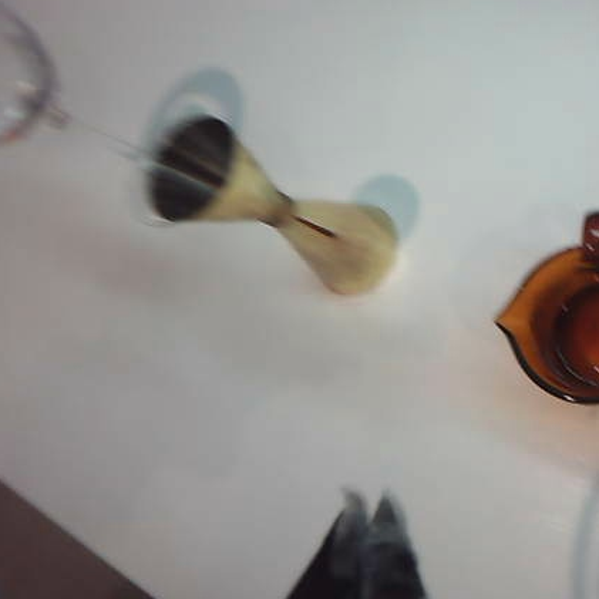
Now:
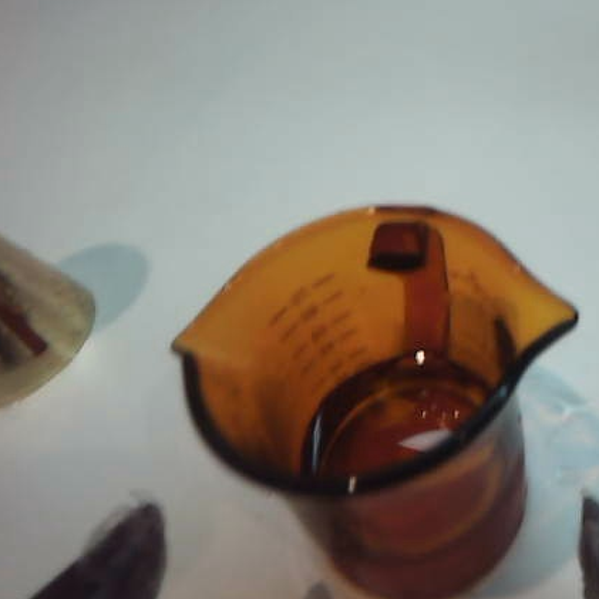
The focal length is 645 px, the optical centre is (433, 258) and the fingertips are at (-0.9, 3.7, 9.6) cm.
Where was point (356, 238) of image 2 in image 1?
[574, 255]
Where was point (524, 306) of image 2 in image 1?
out of view
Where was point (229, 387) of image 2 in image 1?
[527, 339]
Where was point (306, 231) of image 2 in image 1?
[550, 258]
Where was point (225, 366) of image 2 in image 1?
[521, 326]
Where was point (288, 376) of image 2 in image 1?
[543, 312]
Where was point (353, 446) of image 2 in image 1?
[575, 324]
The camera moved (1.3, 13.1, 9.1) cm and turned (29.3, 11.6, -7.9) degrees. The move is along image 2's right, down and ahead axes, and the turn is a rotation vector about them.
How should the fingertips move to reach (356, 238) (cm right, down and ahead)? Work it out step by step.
In image 1: (574, 255)
Lens distortion: small
Without the rotation = (574, 255) rotated by (-29.3, -11.6, 7.9) degrees = (423, 625)
Disparity in y = 625 - 238 = 387 px
Pixels from centre = 625 - 258 = 367 px
Depth = (focal length * move down - pixels from centre * move ahead) / disparity = (645 * 13.1 - 367 * 9.1) / 387 = (8449.5 - 3339.7) / 387 = 5109.8 / 387 = 13.2 cm
Right of the camera = (x - centre x) * depth / focal length = (356 - 433) * 13.2 / 645 = -1.6 cm
Down from the camera = (y - centre y) * depth / focal length = (238 - 258) * 13.2 / 645 = -0.4 cm
Offset = (right, down, depth) - fingertips = (-1.6, -0.4, 13.2) - (-0.9, 3.7, 9.6) = (-0.7, -4.1, 3.6) cm
If I closed now, would that point be between the fingertips? no
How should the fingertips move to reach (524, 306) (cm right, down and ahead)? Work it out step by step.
In image 1: out of view, so can't triangulate
Estimated depth ≈ 11.3 cm
Right of the camera = (x - centre x) * depth / focal length = (524 - 433) * 11.3 / 645 = 1.6 cm
Down from the camera = (y - centre y) * depth / focal length = (306 - 258) * 11.3 / 645 = 0.8 cm
Offset = (right, down, depth) - fingertips = (1.6, 0.8, 11.3) - (-0.9, 3.7, 9.6) = (2.5, -2.9, 1.7) cm
If I closed now, would that point be between the fingertips? no
